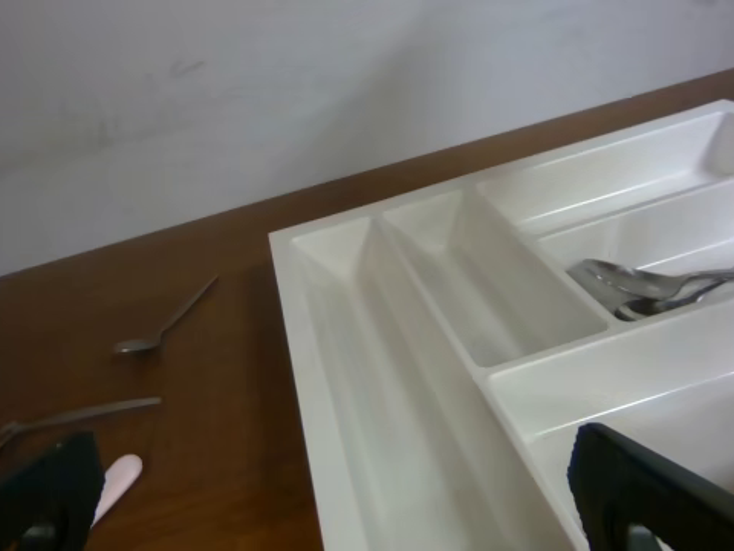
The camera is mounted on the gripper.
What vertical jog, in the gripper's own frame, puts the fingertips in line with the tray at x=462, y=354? Down by 0.083 m
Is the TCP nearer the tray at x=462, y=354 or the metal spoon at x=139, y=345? The tray
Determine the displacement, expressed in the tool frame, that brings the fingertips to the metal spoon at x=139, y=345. Left by 0.169 m, then down by 0.163 m, then forward by 0.278 m
